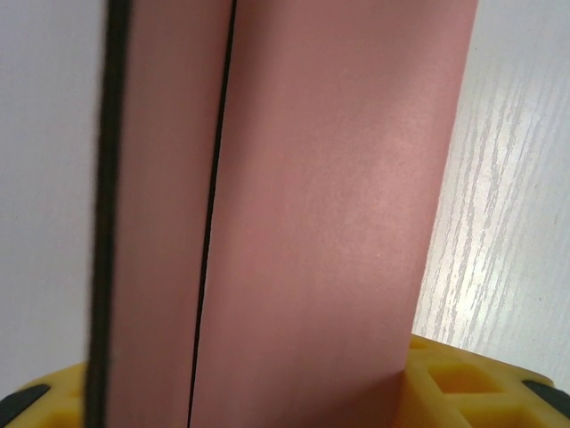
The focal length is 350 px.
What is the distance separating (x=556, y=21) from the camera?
0.484 feet

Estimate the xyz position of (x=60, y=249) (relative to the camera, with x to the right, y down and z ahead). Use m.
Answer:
(-0.108, 0.017, 0.170)

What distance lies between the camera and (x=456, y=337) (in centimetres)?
16.6

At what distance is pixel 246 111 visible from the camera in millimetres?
62

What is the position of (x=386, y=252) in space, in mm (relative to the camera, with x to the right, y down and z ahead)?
(19, 7, 65)

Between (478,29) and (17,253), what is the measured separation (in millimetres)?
238

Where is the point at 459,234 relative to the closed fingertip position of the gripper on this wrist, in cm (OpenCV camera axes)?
(8.0, -2.5, 6.7)

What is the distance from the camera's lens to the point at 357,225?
64 millimetres

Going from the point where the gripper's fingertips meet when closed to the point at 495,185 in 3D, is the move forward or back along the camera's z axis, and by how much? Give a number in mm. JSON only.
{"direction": "forward", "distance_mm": 63}

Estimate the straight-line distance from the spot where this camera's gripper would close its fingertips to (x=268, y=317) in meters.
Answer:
0.03

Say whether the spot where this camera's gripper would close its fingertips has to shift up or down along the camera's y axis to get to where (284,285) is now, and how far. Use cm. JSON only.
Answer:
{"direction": "up", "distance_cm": 2.1}

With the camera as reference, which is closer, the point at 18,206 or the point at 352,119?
the point at 352,119

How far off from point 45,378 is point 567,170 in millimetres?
200

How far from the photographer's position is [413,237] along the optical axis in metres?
0.06

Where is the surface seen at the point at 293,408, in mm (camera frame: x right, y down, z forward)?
(2, 39, 69)

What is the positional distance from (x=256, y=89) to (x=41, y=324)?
0.592 feet

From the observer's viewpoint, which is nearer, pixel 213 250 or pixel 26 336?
pixel 213 250

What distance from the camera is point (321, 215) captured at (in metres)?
0.06

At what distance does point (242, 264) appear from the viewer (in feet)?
0.21

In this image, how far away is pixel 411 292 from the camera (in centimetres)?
6.6

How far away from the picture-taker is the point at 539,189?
0.511ft

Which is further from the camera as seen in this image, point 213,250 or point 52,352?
point 52,352

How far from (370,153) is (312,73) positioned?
0.02 m

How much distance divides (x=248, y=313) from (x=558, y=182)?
6.35 inches
